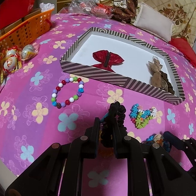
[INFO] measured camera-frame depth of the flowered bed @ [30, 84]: 0.181m
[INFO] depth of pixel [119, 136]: 0.080m
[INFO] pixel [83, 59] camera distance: 0.230m
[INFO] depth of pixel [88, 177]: 0.112m
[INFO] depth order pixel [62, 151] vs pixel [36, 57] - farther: Pixel [36, 57]
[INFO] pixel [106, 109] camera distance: 0.175m
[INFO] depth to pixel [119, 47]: 0.280m
